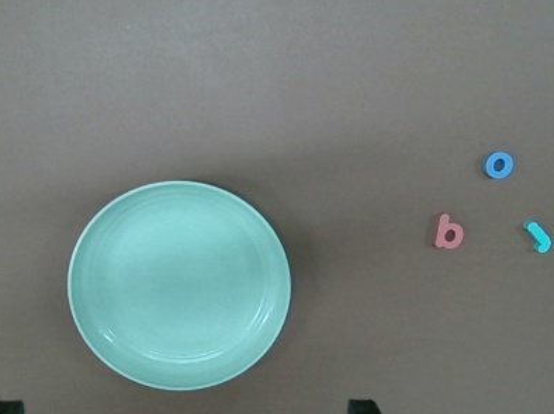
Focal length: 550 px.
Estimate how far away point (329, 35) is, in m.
0.47
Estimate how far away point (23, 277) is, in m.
0.51
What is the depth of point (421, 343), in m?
0.53
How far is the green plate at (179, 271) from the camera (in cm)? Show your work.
Physical span: about 19.8 cm
Edges: (68, 285), (290, 285)
Span in the image = 290 - 68 = 222 px
Distance = focal length * physical span / span in the image = 550 * 19.8 / 222 = 49.1 cm
